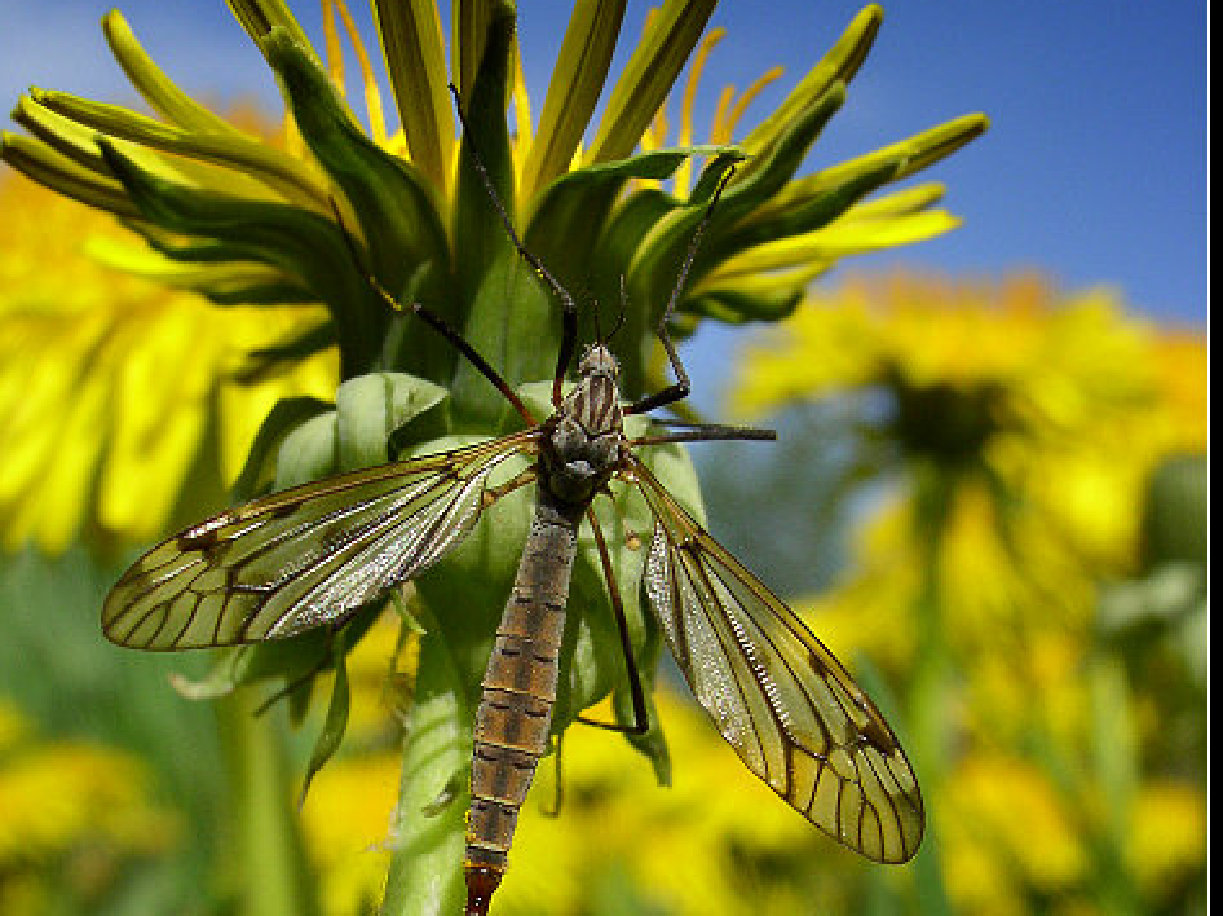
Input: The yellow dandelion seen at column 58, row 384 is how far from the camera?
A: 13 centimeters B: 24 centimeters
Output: A
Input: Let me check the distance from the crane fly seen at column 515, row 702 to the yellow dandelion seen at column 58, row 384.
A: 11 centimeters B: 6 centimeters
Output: B
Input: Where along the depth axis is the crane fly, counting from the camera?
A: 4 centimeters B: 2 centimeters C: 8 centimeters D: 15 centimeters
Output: C
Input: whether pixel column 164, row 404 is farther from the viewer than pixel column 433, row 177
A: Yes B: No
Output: A
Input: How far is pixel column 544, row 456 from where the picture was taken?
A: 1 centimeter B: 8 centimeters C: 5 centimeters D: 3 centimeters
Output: B
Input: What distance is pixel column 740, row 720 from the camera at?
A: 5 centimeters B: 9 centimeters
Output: B
